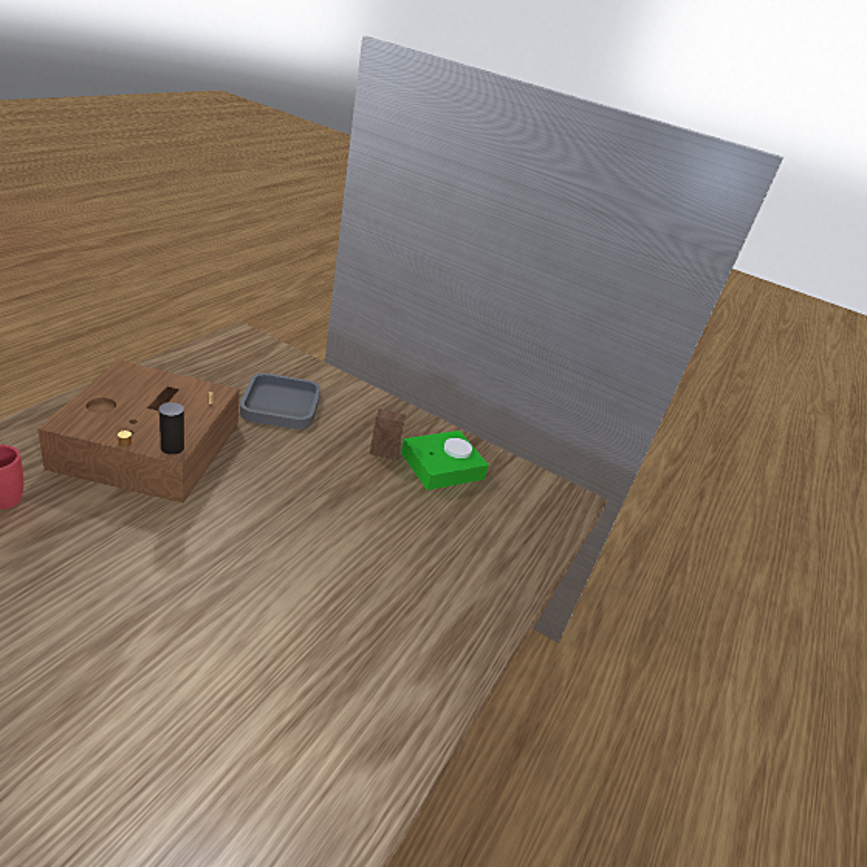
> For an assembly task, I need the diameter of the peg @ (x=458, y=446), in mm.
46 mm
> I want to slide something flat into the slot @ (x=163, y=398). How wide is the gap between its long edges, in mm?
20 mm
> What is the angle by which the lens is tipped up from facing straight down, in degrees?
56°
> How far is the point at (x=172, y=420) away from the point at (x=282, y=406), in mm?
301 mm
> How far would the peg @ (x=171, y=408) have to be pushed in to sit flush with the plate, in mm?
64 mm
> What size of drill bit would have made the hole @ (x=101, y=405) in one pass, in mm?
39 mm
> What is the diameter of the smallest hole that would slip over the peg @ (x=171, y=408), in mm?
30 mm
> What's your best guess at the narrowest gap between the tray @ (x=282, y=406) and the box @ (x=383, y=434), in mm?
111 mm
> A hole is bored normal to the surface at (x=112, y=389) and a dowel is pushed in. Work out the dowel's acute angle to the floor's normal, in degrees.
0°
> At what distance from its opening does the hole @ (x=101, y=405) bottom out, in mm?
8 mm
